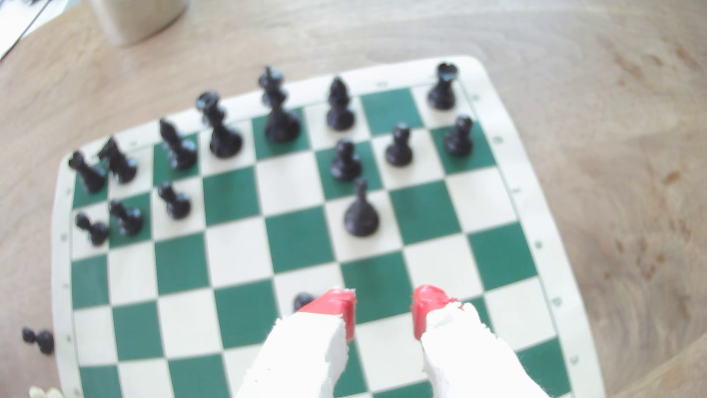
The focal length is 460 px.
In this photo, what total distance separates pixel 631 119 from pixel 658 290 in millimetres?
142

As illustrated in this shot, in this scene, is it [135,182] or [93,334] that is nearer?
[93,334]

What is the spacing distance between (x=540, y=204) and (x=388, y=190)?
0.10 m

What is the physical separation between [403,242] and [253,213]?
0.09 meters

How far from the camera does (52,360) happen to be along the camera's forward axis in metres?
0.21

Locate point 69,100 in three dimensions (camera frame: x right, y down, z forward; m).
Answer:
(-0.273, -0.098, 0.309)

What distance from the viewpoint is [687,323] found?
22.9 centimetres

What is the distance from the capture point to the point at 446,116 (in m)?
0.29

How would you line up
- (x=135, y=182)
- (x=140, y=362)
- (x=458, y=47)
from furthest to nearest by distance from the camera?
1. (x=458, y=47)
2. (x=135, y=182)
3. (x=140, y=362)

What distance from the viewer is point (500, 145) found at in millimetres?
286

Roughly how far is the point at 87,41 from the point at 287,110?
0.27 m

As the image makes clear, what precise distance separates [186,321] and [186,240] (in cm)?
5.0

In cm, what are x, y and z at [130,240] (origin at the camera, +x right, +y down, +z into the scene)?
(-15.3, 2.1, 25.3)

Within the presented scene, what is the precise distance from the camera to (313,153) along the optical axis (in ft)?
0.92

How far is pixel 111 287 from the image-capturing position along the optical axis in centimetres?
23.9

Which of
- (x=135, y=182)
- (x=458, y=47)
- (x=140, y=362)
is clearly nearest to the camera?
(x=140, y=362)

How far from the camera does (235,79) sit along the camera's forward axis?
1.019ft

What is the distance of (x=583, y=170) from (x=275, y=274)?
21.1cm

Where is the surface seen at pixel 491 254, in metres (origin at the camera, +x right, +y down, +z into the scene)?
(0.069, 0.027, 0.254)

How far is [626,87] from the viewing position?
0.32 meters

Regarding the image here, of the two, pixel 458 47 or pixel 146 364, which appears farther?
pixel 458 47

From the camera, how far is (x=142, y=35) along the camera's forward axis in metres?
0.33

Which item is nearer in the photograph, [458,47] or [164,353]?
[164,353]
